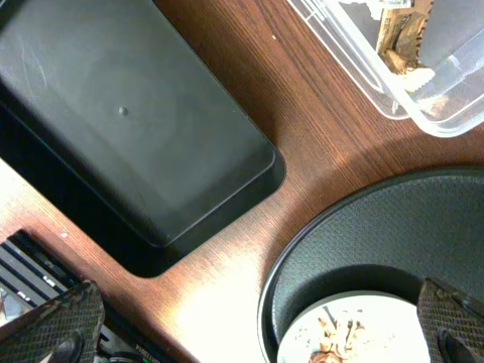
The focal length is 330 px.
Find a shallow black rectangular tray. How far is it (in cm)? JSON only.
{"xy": [79, 86], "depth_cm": 29.1}
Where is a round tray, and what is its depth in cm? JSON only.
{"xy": [471, 227], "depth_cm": 32.1}
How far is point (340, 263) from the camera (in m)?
0.345
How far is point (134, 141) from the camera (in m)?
0.307
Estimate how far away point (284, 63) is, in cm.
27.8
